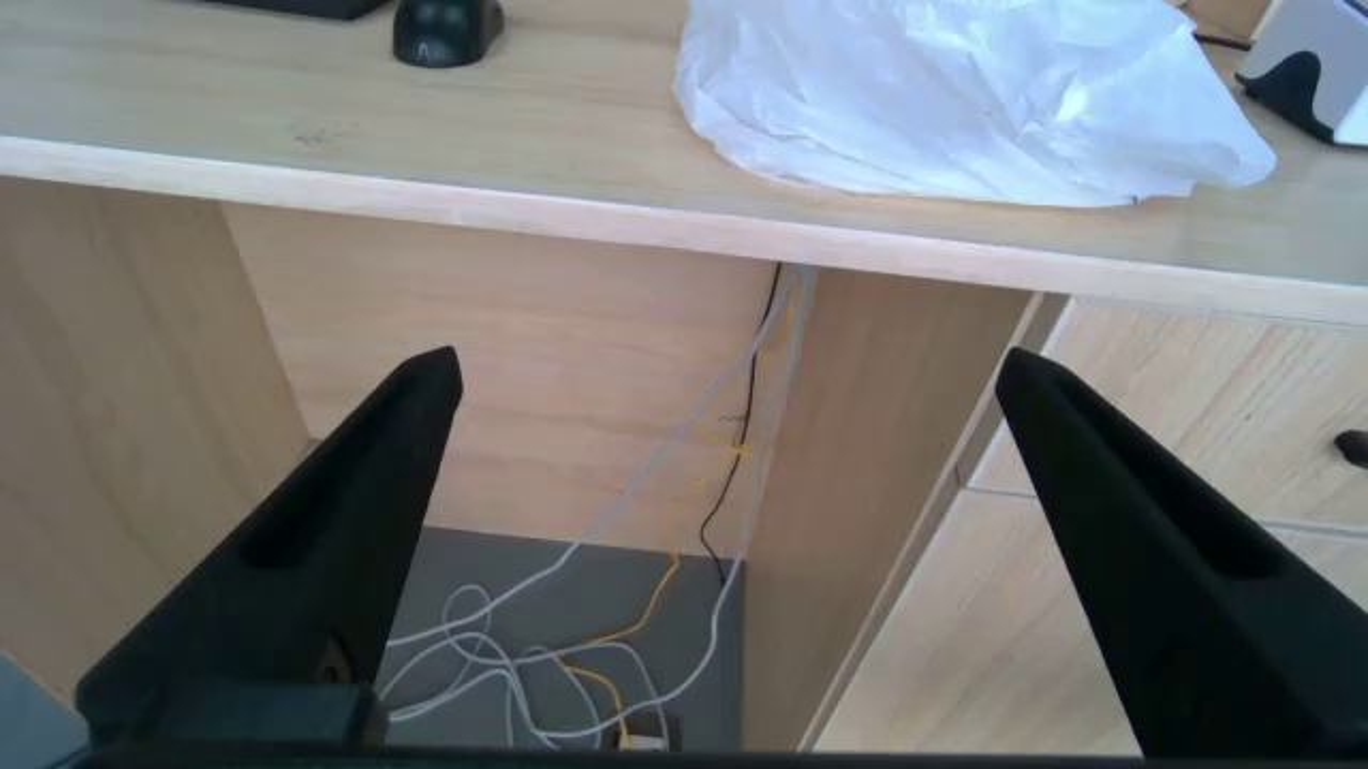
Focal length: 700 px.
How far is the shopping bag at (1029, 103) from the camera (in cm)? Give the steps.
Physical size ~ 22.3 cm
Opposite edges: (680, 103), (1236, 103)
Size in pixels = 1236 - 680 = 556 px
Depth = focal length * physical size / size in pixels = 700 * 22.3 / 556 = 28.1 cm
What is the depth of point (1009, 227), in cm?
28.5
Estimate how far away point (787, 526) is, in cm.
87.1
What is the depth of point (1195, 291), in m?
0.27
